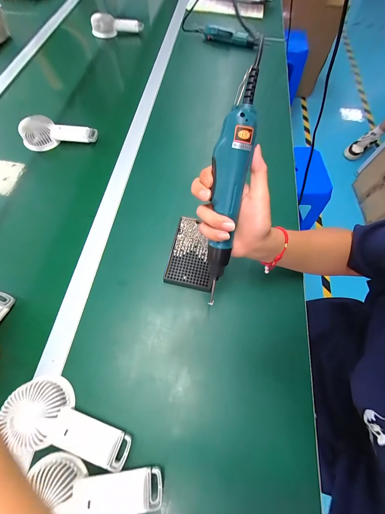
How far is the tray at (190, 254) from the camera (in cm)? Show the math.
Edge pixels: (188, 217), (188, 287)
True size ≈ 14.0 cm
Apparent size = 287 − 217 = 70 px
Focal length ≈ 220 px
Distance from the camera = focal length × true size ÷ apparent size = 220 × 14.0 ÷ 70 = 44.0 cm
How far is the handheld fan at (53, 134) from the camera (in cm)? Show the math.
Edge pixels: (18, 133), (97, 133)
True size ≈ 20.9 cm
Apparent size = 97 − 18 = 79 px
Distance from the camera = focal length × true size ÷ apparent size = 220 × 20.9 ÷ 79 = 58.2 cm
